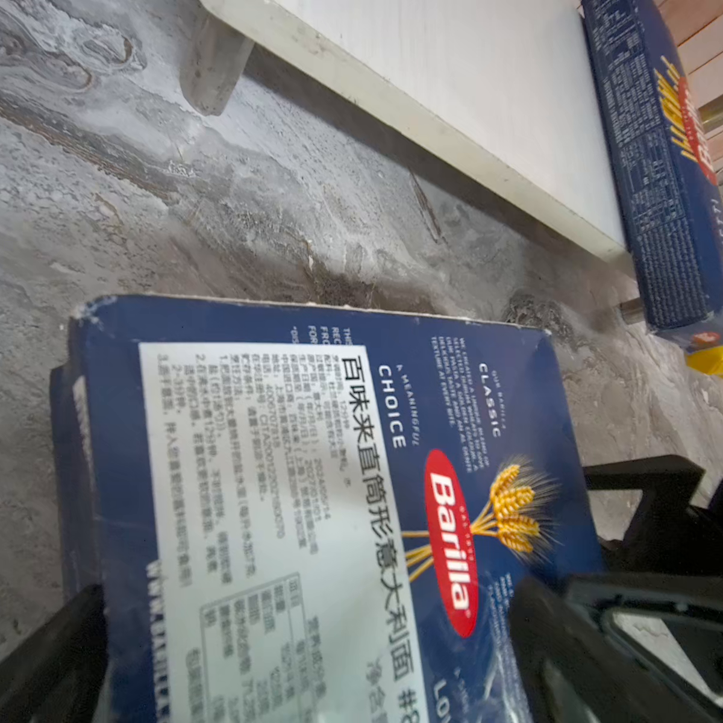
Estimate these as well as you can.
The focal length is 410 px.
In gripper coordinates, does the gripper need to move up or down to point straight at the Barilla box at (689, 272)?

Up.

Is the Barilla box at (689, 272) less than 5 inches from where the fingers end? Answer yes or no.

No.

